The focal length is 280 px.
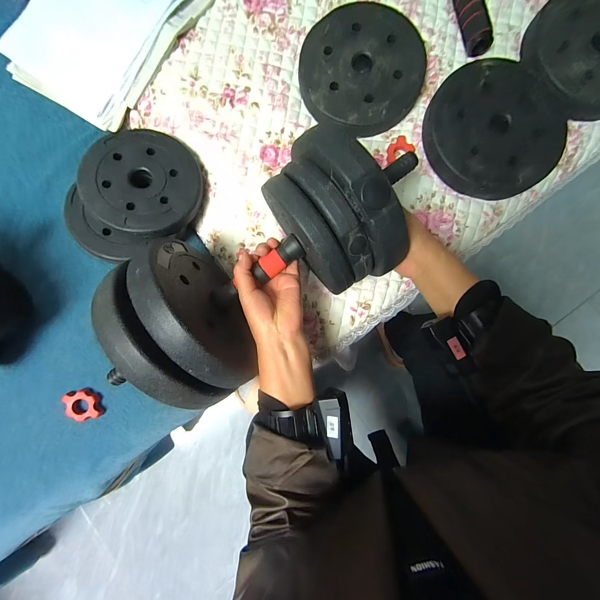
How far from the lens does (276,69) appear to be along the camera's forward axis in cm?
47.7

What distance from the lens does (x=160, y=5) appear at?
1.519ft

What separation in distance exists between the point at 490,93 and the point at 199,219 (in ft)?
1.69

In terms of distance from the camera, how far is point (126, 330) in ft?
0.90

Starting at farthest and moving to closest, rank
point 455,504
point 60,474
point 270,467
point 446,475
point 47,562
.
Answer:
point 47,562
point 60,474
point 270,467
point 446,475
point 455,504

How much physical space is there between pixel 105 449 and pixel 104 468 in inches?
1.60

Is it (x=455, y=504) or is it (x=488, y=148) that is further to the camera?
(x=488, y=148)

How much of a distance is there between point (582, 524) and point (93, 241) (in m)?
0.59

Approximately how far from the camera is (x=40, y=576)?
74.8 centimetres

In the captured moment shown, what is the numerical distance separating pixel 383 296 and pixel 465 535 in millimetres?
311

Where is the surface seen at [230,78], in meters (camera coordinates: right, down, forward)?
(-0.119, -0.376, 0.471)

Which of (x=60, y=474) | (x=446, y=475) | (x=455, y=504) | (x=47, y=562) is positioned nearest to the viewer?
(x=455, y=504)

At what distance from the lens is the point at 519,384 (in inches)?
11.45

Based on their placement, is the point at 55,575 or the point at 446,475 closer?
the point at 446,475

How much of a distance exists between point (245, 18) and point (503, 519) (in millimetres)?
743

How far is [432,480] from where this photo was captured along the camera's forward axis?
0.856 feet

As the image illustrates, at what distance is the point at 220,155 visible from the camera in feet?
1.50

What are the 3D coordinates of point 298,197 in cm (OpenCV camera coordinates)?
(-0.1, -10.8, 29.1)

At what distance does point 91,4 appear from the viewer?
46.8 centimetres

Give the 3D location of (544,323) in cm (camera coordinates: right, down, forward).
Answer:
(27.4, 2.6, 31.2)

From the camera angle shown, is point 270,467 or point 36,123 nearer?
point 270,467

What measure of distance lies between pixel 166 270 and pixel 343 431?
0.26 metres

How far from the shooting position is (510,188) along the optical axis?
437 mm
